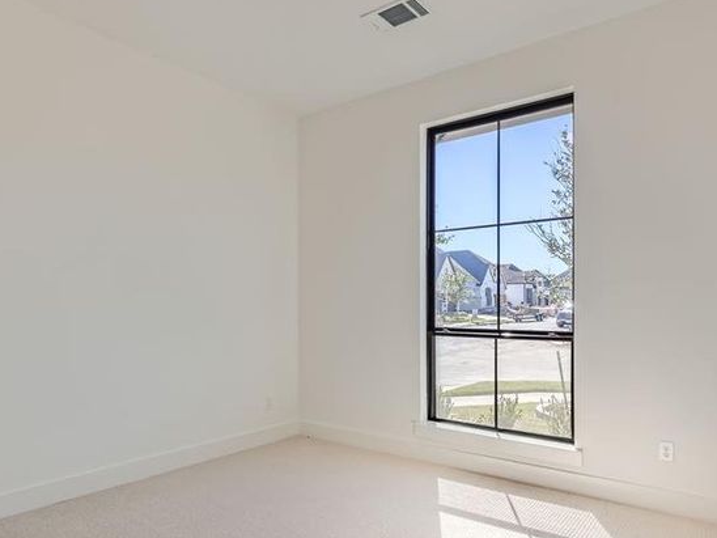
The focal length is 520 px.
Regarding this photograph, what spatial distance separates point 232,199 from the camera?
13.4 ft

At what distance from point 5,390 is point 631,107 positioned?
3.79m

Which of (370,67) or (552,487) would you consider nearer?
(552,487)

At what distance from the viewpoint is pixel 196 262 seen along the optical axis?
3.82 metres

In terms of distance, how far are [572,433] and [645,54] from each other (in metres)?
2.22

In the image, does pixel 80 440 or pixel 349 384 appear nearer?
pixel 80 440

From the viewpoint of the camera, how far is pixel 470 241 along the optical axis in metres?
3.70

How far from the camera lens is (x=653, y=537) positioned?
238cm

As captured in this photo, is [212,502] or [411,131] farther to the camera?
[411,131]

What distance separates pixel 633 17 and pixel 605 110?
1.66 feet

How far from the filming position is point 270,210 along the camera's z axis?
4395mm

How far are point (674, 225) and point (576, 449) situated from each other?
1.39 m

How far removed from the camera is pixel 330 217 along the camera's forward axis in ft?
14.4

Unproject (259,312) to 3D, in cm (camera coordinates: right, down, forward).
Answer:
(-80, 37, 425)

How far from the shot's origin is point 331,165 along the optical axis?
14.5 ft

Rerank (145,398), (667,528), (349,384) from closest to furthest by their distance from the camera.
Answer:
1. (667,528)
2. (145,398)
3. (349,384)

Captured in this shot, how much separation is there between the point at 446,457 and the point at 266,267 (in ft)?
6.83

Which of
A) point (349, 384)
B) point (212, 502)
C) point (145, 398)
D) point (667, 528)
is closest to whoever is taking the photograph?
point (667, 528)

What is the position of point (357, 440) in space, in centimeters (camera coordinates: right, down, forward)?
(0, 138, 404)

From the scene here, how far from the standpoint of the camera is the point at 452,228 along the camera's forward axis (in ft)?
12.5

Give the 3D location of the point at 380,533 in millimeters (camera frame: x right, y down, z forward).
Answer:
(109, 1324, 2478)

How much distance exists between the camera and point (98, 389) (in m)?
3.21

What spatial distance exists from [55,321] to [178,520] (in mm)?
1357
